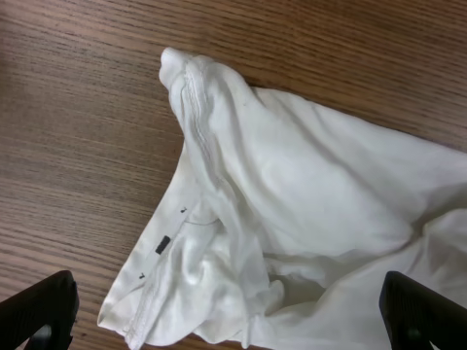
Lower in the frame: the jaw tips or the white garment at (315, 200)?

The jaw tips.

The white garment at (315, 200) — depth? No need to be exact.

176mm.

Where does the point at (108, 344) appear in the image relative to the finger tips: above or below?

Below.

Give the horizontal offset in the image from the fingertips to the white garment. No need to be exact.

Right by 48mm.

